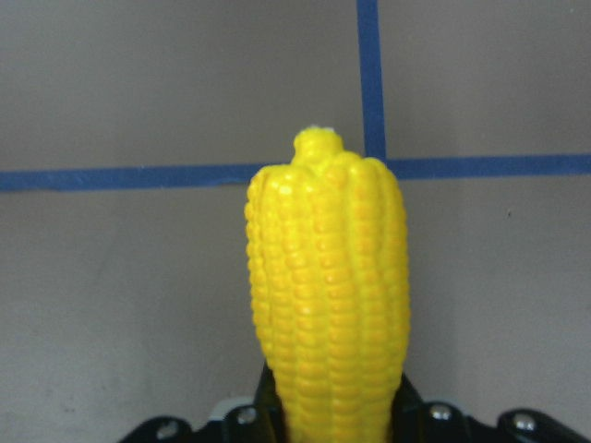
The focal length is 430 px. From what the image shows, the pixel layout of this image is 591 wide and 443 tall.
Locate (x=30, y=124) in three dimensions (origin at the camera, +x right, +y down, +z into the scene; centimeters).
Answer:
(-11.7, -4.4, 18.8)

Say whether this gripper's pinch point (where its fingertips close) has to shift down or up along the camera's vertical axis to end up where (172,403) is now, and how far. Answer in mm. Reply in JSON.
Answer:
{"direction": "down", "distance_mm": 23}

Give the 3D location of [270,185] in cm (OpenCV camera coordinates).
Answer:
(-0.8, -1.1, 12.5)

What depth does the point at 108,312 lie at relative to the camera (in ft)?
0.623

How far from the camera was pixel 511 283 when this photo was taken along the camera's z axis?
0.198 metres

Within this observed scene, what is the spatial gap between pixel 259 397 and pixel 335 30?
157mm

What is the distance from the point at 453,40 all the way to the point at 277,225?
0.136m

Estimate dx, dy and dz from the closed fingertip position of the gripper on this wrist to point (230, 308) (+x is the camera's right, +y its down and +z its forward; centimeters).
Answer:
(-4.2, -1.9, 3.2)

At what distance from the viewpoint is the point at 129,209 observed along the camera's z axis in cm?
19.0

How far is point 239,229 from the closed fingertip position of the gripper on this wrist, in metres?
0.074

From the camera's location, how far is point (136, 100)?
19.0 centimetres

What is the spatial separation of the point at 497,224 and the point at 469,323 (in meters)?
0.047

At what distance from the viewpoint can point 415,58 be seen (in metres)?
0.195

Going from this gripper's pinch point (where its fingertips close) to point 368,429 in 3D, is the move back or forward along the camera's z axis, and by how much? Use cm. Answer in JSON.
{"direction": "back", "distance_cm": 3.9}

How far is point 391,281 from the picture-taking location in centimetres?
12.3

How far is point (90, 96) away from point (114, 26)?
33 millimetres

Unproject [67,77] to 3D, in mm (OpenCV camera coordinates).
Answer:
(-101, -65, 189)

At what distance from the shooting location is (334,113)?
0.635 ft

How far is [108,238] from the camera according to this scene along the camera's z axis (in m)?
0.190

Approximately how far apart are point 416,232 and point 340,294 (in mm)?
90

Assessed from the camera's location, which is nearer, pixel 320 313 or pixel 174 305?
pixel 320 313

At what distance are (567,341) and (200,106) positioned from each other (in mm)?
201

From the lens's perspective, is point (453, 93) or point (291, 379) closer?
point (291, 379)

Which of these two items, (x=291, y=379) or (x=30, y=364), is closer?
(x=291, y=379)

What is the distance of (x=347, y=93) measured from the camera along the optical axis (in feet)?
0.637
